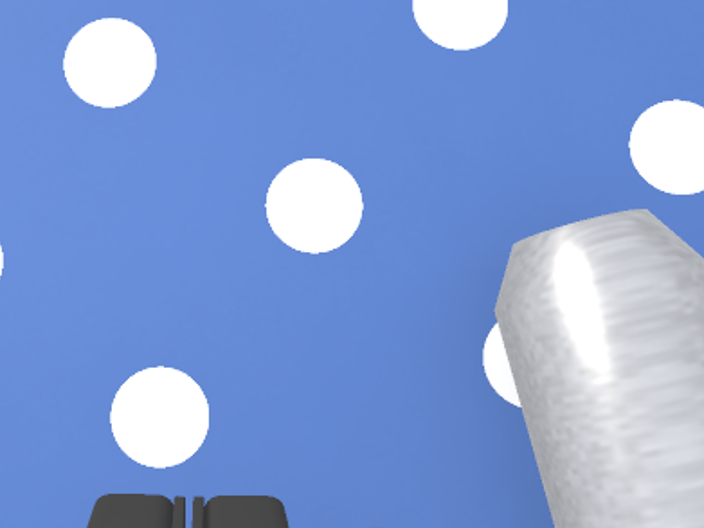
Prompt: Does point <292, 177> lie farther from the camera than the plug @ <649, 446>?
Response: yes

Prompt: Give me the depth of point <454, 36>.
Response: about 13.9 centimetres

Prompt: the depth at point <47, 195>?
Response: about 13.1 centimetres

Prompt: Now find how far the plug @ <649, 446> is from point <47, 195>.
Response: about 7.8 centimetres

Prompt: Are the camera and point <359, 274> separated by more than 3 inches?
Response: yes

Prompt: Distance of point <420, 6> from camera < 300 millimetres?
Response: yes

